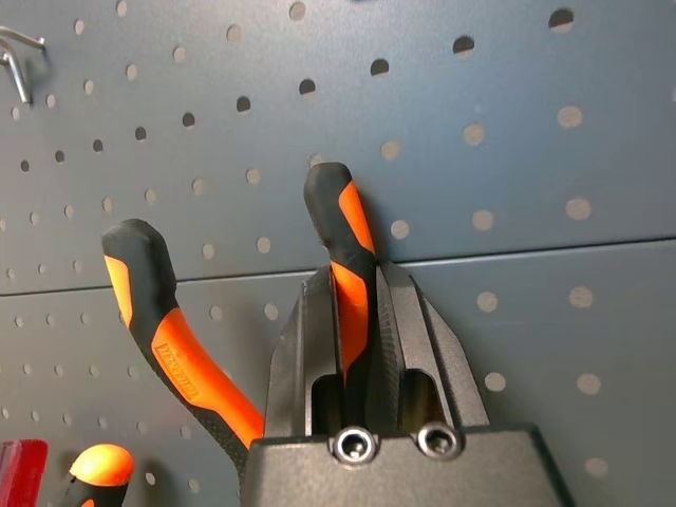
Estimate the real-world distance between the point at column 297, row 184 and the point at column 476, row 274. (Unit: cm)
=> I get 6.6 cm.
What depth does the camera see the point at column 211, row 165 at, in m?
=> It's about 0.158 m away.
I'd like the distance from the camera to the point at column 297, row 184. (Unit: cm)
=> Looks like 14.5 cm.
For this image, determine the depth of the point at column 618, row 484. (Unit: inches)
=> Around 4.5 in.
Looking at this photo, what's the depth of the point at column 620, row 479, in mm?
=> That's 114 mm.
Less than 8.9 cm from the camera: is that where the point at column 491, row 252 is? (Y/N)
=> N
